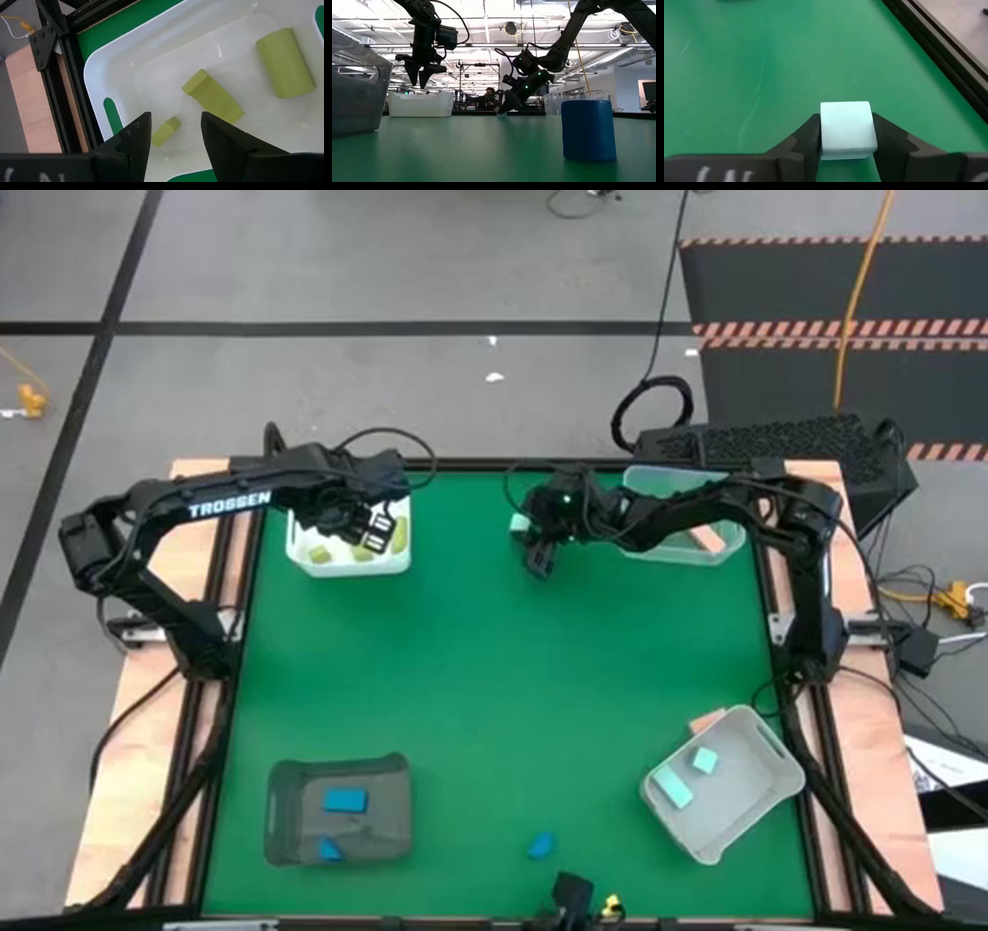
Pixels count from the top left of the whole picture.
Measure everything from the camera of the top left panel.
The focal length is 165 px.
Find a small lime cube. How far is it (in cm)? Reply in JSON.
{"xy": [166, 131], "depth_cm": 18.7}
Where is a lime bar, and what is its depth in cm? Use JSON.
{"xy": [213, 96], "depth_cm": 17.3}
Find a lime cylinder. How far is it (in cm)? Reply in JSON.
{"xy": [284, 63], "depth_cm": 14.6}
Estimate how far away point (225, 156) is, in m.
0.078
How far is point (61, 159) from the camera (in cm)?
3.5
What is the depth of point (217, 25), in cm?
17.9
